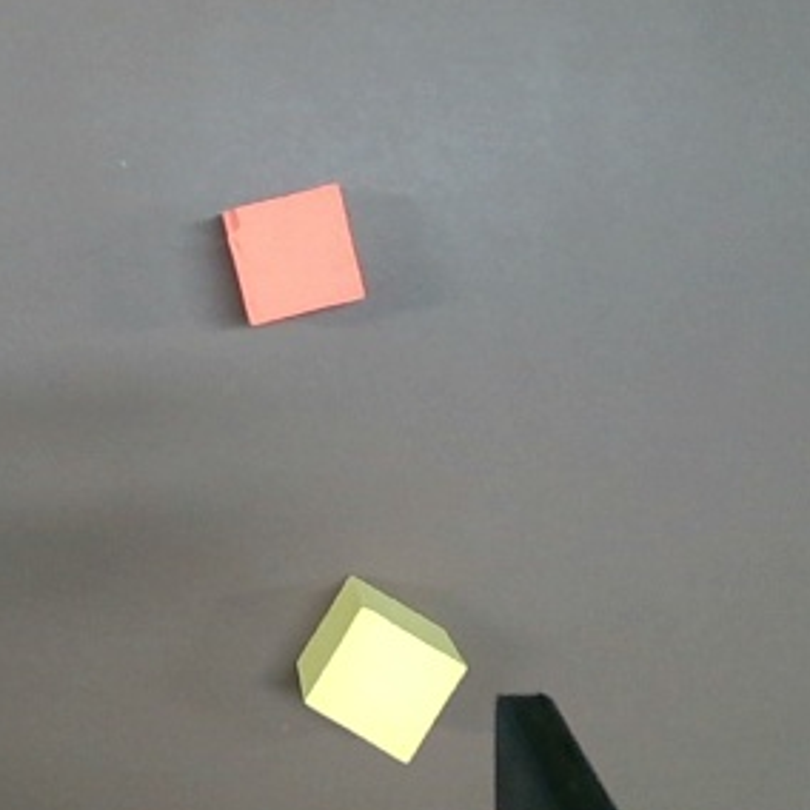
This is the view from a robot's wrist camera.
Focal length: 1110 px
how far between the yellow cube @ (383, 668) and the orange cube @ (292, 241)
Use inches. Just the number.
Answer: 8.8
